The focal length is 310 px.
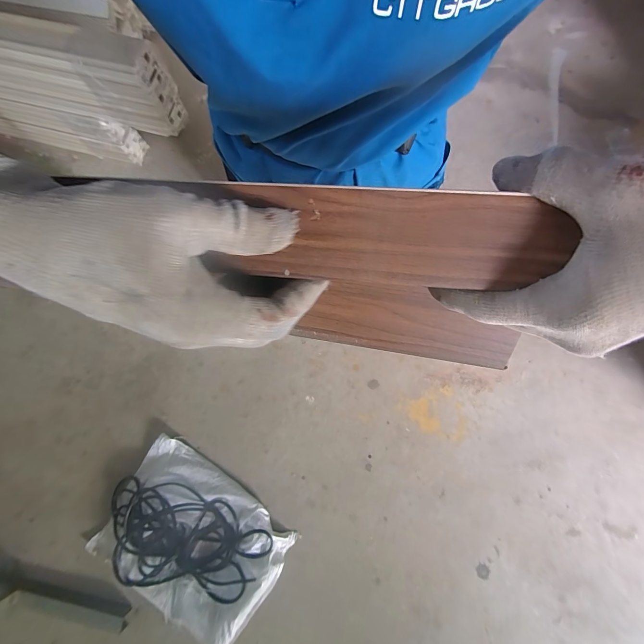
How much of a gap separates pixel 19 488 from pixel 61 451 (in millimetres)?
173

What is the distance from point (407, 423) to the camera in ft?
3.597

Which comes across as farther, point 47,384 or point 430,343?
point 47,384

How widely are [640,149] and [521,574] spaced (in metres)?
1.620

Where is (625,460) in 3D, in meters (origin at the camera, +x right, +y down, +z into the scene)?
(0.997, 0.455, 1.016)

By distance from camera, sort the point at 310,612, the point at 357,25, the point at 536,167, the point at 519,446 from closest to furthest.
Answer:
the point at 536,167, the point at 357,25, the point at 310,612, the point at 519,446

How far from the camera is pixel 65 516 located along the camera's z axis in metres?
1.040

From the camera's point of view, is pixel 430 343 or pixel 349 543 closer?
pixel 430 343

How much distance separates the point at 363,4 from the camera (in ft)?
0.541

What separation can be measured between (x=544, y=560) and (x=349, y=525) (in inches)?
23.69

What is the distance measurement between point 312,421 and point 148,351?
687mm

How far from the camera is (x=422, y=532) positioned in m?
1.000

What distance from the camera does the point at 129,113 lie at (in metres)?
1.002

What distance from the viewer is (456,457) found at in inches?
41.32

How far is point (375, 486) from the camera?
3.459 ft

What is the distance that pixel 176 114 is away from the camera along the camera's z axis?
1.049 meters

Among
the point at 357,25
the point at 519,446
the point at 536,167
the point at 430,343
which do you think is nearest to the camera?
the point at 536,167

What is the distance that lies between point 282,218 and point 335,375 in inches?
39.61

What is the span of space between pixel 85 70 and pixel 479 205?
1.202 m

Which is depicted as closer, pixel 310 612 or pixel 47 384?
pixel 310 612

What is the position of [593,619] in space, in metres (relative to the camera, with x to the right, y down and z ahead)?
(0.788, 0.864, 0.900)

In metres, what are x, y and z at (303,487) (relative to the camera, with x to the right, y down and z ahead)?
(-0.065, 0.561, 1.053)

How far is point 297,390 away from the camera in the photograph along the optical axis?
3.762 feet
